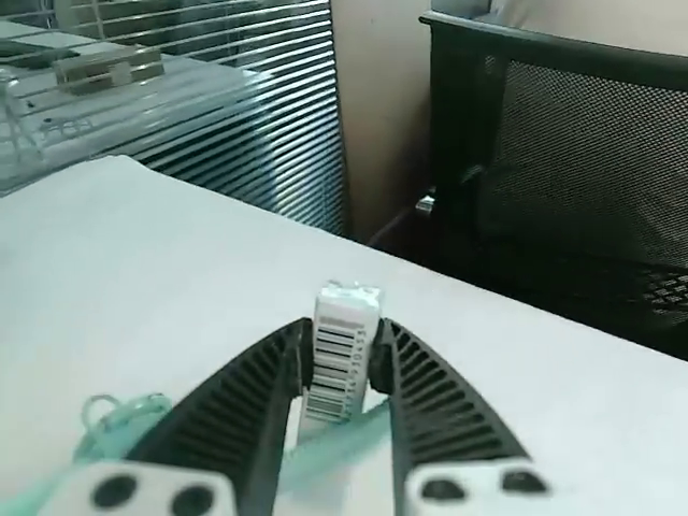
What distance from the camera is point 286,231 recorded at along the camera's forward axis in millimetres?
513

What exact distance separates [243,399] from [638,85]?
1.910 feet

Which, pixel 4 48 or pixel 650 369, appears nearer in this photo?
pixel 650 369

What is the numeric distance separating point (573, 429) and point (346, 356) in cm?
28.6

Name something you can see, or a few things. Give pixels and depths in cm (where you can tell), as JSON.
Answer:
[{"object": "black mesh chair", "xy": [559, 161]}, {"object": "white eraser", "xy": [344, 314], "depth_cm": 13.0}]

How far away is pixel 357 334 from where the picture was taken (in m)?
0.132

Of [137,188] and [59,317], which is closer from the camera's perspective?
[59,317]

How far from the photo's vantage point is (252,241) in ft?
1.629

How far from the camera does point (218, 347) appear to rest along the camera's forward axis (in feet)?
1.272

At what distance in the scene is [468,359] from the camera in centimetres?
39.2

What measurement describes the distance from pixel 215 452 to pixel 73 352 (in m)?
0.351

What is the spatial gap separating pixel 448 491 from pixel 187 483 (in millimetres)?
41

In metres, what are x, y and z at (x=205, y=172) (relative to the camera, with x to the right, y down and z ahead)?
(-0.278, -0.162, 0.917)

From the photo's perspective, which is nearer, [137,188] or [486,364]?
[486,364]

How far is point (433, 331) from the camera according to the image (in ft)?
1.354

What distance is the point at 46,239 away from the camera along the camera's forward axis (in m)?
0.485

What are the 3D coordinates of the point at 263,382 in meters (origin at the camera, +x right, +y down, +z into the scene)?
(-0.019, 0.027, 0.105)

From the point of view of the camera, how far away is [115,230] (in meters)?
0.500
